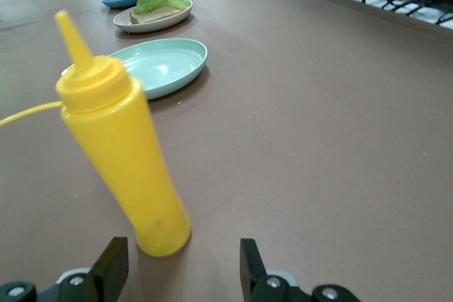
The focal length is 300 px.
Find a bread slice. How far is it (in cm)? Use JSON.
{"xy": [164, 12], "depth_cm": 73.2}
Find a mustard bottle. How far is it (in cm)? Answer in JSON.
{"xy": [105, 110], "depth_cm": 15.3}
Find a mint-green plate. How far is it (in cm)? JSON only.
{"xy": [166, 63], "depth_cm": 51.4}
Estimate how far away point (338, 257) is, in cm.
21.2
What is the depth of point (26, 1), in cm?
135.8
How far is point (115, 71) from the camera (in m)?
0.154
